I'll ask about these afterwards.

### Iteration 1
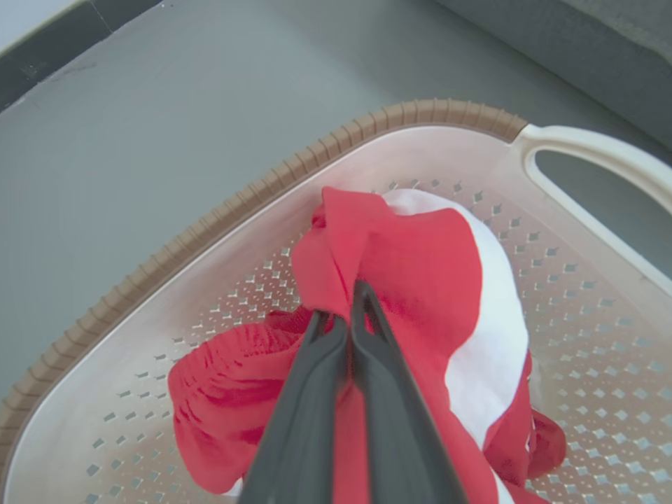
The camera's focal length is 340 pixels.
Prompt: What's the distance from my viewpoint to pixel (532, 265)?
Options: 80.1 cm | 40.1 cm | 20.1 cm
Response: 20.1 cm


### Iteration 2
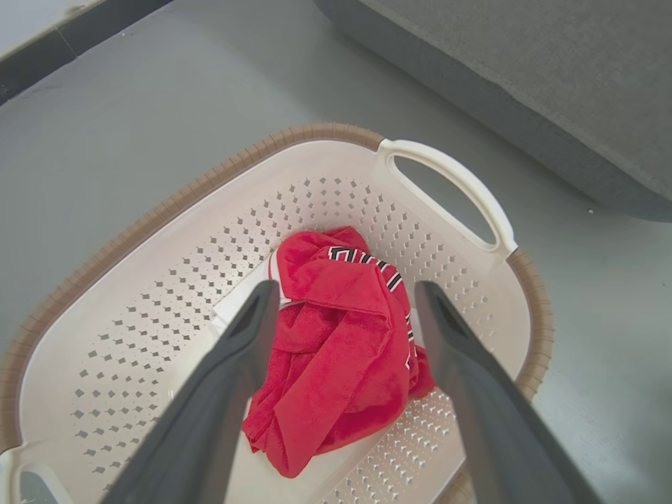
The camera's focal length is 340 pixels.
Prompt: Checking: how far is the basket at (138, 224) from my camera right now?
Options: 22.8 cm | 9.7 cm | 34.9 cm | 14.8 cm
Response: 22.8 cm

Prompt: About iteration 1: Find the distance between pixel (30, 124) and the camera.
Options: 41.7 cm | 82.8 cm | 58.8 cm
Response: 41.7 cm

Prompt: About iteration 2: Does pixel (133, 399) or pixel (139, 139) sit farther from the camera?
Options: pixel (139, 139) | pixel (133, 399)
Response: pixel (139, 139)

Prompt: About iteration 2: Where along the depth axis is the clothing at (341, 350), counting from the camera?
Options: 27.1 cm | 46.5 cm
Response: 27.1 cm

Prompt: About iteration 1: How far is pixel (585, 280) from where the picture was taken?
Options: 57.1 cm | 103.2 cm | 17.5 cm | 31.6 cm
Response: 17.5 cm

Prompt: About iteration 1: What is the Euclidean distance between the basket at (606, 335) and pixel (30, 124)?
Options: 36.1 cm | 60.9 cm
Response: 60.9 cm

